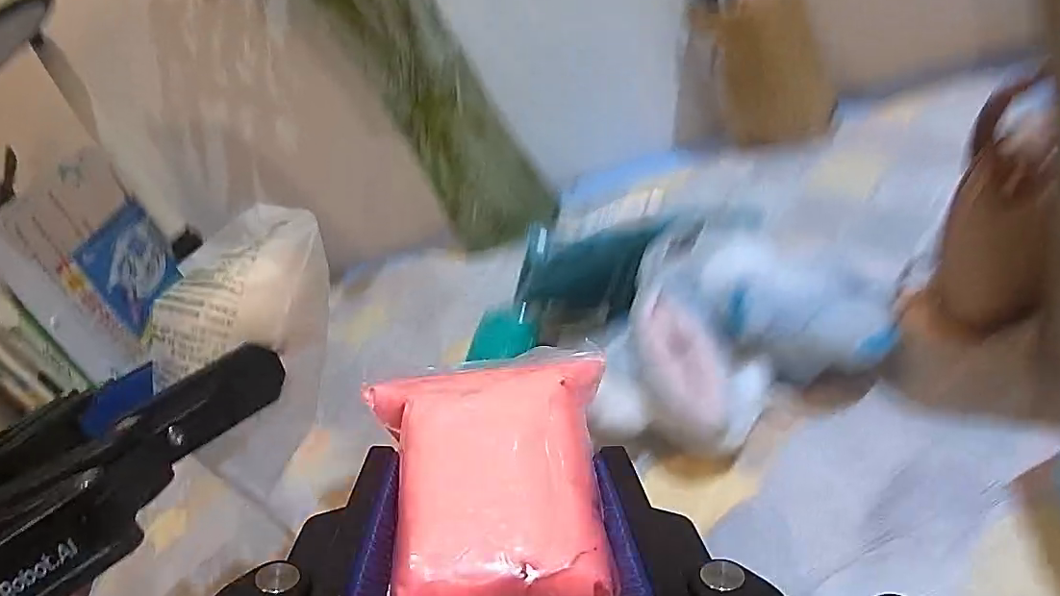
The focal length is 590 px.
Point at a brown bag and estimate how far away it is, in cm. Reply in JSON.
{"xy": [994, 245], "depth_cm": 17.4}
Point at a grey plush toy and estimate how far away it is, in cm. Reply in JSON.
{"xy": [762, 312], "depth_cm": 21.1}
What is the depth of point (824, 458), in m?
0.204
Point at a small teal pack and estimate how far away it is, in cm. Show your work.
Position in the image: (499, 331)
Edges: (472, 337), (537, 329)
Size in the image = √((537 - 472)² + (337 - 329)²) = 65 px
Actual size ≈ 3.8 cm
Depth = focal length · actual size / size in the image = 590 · 3.8 / 65 = 34.5 cm
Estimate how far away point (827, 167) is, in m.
0.337
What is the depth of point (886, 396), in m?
0.206
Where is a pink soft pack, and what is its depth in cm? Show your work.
Position in the image: (499, 495)
Edges: (399, 504), (595, 489)
Size in the image = √((595 - 399)² + (504 - 489)²) = 197 px
Actual size ≈ 3.6 cm
Depth = focal length · actual size / size in the image = 590 · 3.6 / 197 = 10.8 cm
